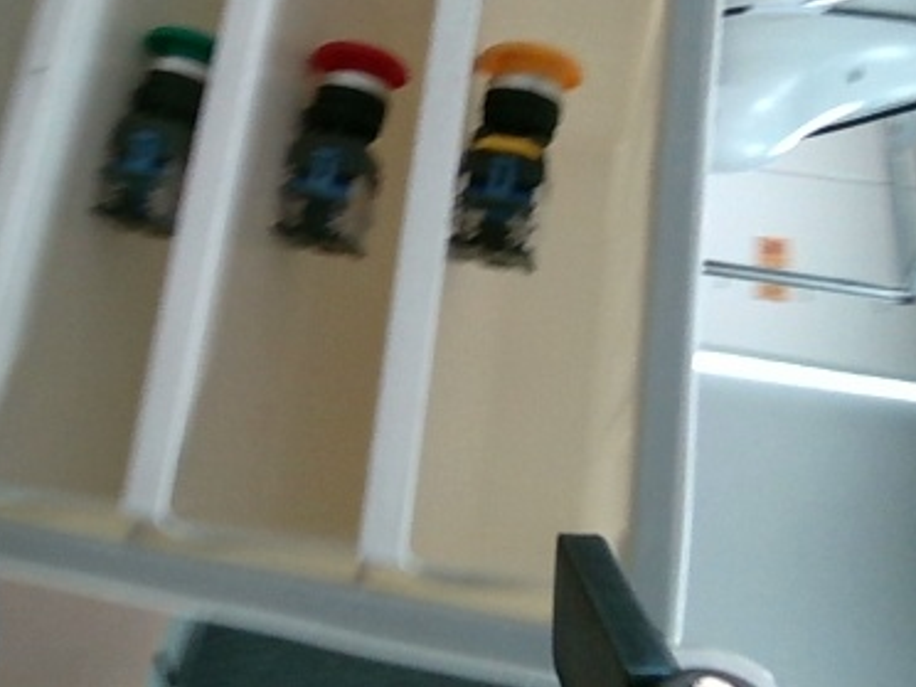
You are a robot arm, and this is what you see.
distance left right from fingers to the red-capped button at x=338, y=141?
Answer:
0.5 inches right.
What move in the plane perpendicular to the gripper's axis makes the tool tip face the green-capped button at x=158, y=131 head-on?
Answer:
2.2 inches left / 3.2 inches up.
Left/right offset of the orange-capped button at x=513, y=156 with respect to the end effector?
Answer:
2.9 inches right.
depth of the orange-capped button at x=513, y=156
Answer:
13.0 inches.
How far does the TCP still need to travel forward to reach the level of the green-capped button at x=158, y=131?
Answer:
8.0 inches.
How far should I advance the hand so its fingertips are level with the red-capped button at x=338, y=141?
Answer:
7.8 inches.
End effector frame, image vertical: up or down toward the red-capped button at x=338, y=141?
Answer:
Up.
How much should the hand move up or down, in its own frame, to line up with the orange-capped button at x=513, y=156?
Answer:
2.8 inches up.
